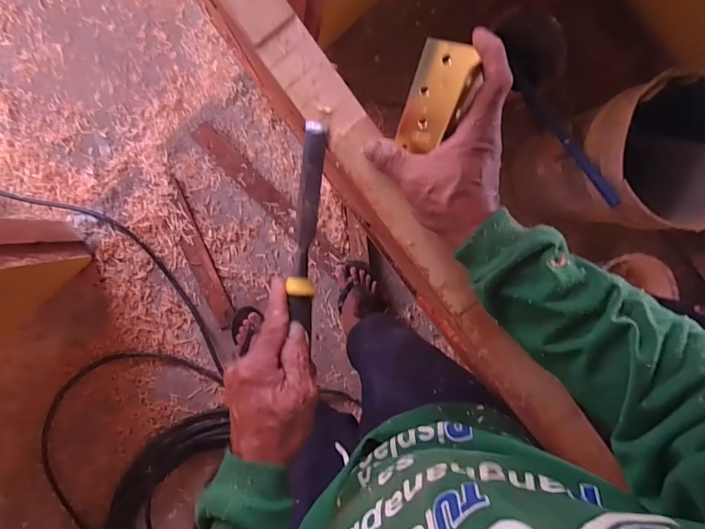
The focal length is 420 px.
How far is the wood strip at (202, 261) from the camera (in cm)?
110.6
